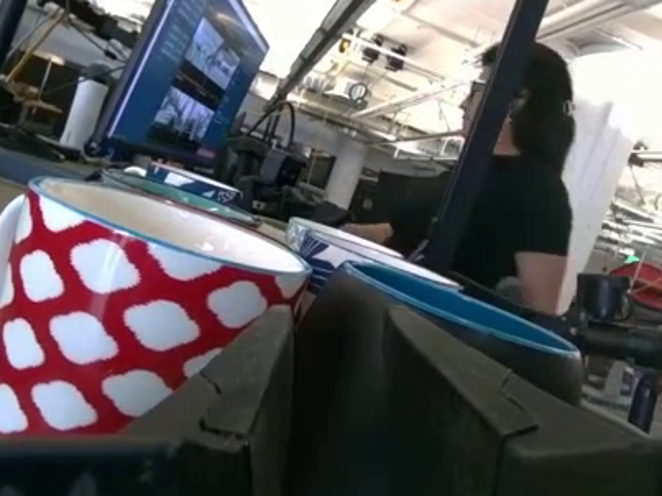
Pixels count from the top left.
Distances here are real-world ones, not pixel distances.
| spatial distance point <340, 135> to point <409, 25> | 1.3 meters |
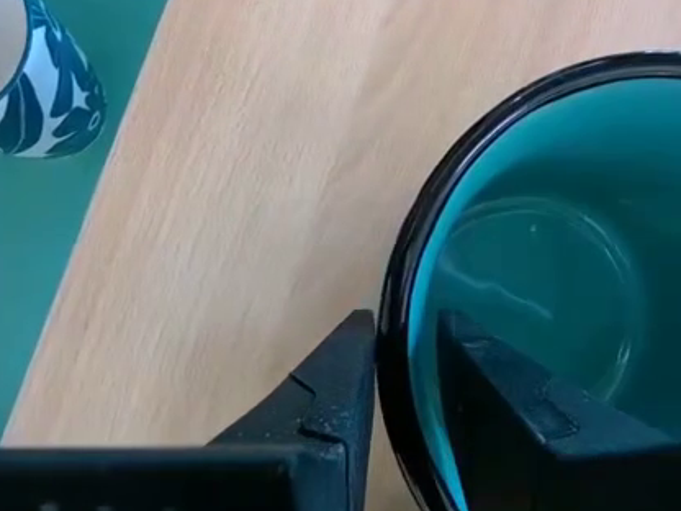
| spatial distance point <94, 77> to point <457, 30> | 0.2 meters |
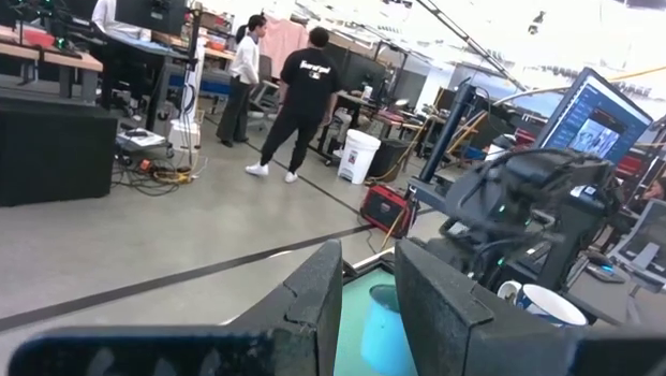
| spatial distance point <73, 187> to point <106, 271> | 0.8 meters |
